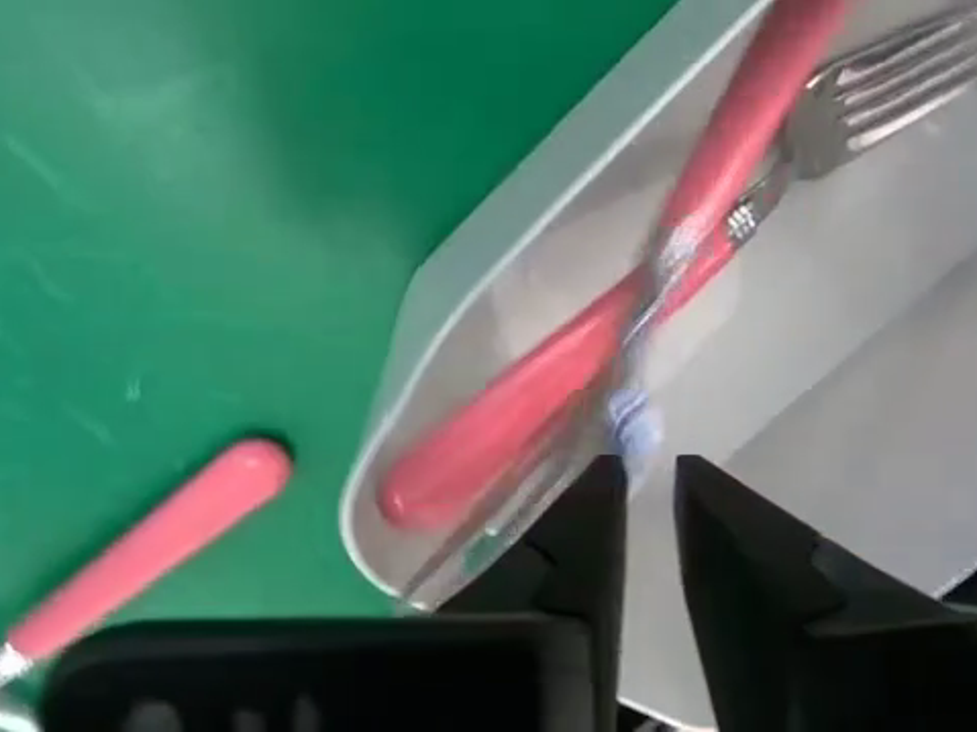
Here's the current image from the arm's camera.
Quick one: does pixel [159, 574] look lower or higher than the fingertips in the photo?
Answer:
Lower.
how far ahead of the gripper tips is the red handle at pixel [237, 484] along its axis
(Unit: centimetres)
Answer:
6.6 cm.
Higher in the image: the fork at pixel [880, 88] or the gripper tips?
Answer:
The fork at pixel [880, 88].
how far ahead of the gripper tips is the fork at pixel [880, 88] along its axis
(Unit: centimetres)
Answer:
9.3 cm.
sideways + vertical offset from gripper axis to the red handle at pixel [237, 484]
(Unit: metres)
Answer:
0.109 m left and 0.037 m down.
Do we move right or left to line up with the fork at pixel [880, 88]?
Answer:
Right.
